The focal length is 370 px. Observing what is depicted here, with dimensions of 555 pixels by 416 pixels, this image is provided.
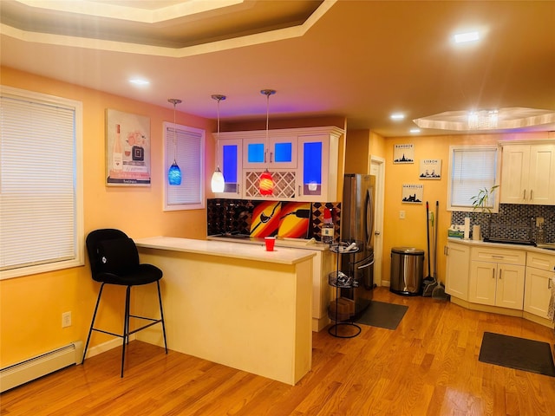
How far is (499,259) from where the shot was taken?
461cm

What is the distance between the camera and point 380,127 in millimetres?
4965

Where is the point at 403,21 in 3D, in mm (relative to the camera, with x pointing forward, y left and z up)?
(1797, -607, 899)

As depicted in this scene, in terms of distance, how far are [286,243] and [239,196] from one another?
86 cm

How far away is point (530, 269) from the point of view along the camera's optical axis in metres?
4.43

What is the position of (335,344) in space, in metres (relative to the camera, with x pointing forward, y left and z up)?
(3.70, -0.57, -1.35)

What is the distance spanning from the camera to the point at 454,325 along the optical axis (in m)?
4.25

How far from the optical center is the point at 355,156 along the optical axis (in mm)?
5207

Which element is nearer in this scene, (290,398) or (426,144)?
(290,398)

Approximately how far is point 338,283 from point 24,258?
111 inches

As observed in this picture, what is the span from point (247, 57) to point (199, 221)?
2.55 metres

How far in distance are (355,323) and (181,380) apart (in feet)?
6.92

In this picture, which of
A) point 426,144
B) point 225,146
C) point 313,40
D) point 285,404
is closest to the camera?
point 313,40

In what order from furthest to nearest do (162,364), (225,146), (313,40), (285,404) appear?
(225,146)
(162,364)
(285,404)
(313,40)

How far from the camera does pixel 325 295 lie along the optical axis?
13.6ft

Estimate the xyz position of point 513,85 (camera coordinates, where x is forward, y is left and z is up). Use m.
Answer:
(2.87, -1.82, 0.94)

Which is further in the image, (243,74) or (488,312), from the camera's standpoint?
(488,312)

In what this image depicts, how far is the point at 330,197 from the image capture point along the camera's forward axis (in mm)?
4172

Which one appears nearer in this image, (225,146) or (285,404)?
(285,404)

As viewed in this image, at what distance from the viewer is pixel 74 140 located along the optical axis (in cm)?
313

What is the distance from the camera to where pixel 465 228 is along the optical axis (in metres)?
5.13

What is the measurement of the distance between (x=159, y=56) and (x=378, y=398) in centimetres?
284

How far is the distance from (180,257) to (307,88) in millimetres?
1863
